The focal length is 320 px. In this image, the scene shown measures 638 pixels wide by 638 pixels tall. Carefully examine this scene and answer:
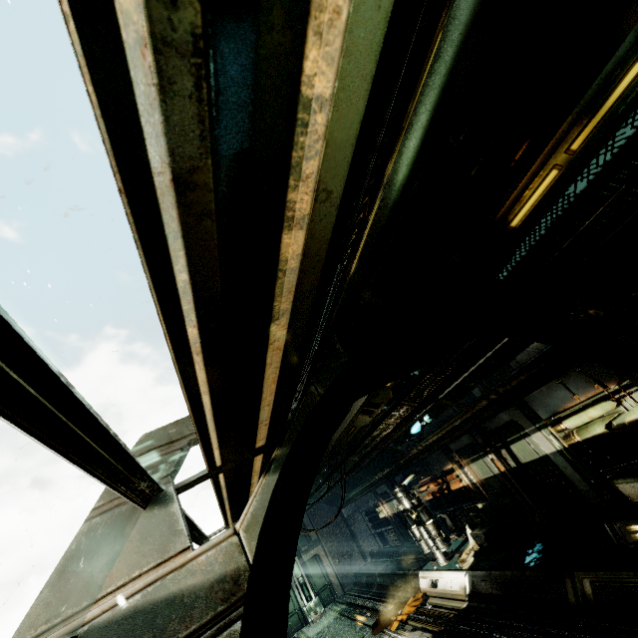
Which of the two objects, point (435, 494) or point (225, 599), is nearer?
point (225, 599)

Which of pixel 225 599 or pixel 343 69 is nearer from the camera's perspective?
pixel 343 69

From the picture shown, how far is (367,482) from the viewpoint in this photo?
43.9ft

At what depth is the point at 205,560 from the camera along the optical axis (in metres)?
1.92

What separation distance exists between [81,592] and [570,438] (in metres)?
8.55

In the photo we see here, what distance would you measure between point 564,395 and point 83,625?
8145 mm

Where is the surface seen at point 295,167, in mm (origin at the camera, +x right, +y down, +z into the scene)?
(-56, -359, 758)

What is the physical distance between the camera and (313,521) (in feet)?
58.2

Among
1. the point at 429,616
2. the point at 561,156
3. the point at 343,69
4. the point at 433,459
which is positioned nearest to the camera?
the point at 343,69

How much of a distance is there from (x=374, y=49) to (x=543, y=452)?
9.38 m

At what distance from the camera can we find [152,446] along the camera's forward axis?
2.24 m

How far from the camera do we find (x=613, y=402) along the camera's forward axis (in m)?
5.97

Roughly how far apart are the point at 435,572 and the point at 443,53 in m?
12.6

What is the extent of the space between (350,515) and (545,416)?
1468 cm

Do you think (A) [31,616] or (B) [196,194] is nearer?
(B) [196,194]

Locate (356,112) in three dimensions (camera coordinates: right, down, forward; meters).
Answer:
(0.09, -0.47, 0.73)

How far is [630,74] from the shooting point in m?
2.26

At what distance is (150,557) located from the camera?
6.16 ft

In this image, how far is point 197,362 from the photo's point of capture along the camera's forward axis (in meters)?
1.16

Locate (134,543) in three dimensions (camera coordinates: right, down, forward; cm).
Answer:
(-110, 134, 190)

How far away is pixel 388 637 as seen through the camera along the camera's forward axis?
895 centimetres

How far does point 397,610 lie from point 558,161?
12.7 meters

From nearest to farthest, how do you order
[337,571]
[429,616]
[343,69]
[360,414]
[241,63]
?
[241,63], [343,69], [360,414], [429,616], [337,571]
